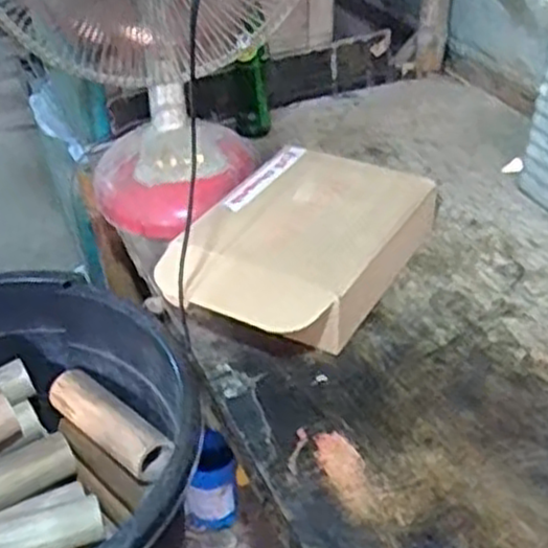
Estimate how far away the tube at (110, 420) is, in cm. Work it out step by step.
Endpoints: (55, 378), (163, 469)
Physical size ~ 16.1 cm
Size in the image = sqrt((163 - 55)**2 + (469 - 378)**2) = 141 px
Focal length ~ 800 px
Distance from the camera = focal length * physical size / size in the image = 800 * 16.1 / 141 = 91.3 cm
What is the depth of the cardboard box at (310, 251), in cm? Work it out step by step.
Endpoints: (197, 219), (392, 284)
Physical size ~ 23.2 cm
Size in the image = sqrt((392 - 197)**2 + (284 - 219)**2) = 206 px
Distance from the camera = focal length * physical size / size in the image = 800 * 23.2 / 206 = 90.1 cm
